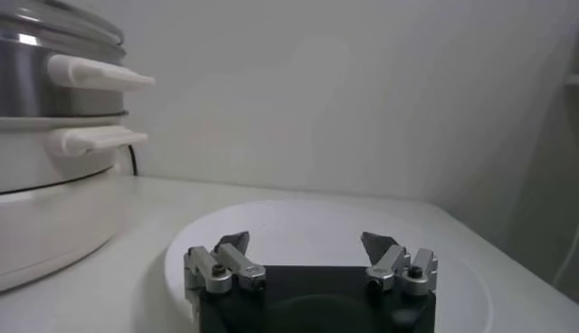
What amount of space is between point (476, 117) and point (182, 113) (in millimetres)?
578

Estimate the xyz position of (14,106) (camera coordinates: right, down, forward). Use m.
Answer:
(-0.208, -0.046, 0.220)

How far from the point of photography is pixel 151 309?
0.245 m

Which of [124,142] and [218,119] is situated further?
[218,119]

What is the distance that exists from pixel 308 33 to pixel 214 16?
179mm

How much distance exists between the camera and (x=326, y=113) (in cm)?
58.0

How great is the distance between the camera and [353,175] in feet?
1.993

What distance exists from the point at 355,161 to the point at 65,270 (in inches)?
19.04

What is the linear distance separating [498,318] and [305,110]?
0.429 m

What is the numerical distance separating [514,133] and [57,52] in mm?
712

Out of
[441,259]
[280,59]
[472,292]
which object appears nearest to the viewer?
[472,292]

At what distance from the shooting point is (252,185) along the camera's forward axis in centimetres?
61.6

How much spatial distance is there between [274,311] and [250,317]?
0.033 feet

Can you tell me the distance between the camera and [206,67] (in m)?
0.571

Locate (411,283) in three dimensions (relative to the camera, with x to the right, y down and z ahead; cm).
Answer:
(5.6, 5.5, 14.0)

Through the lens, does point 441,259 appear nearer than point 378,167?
Yes

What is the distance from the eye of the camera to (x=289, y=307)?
125mm

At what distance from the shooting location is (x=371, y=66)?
0.557 metres

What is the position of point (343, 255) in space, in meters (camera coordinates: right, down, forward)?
(0.062, 0.108, 0.366)

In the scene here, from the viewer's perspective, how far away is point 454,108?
1.864ft

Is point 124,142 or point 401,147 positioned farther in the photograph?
point 401,147

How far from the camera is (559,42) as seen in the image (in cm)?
53.4

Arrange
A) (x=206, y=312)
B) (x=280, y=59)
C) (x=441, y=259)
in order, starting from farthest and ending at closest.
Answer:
(x=280, y=59), (x=441, y=259), (x=206, y=312)
